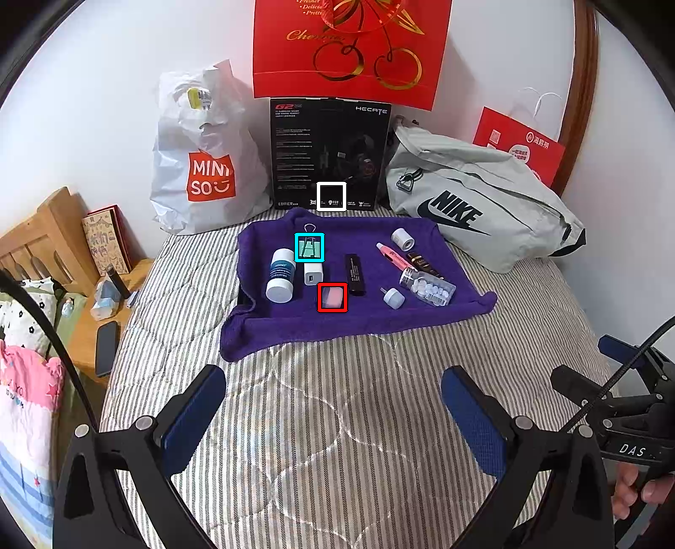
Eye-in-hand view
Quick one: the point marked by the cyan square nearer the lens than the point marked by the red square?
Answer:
no
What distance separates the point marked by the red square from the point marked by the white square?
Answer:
25.4 cm
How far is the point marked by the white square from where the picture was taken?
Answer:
49.7 cm
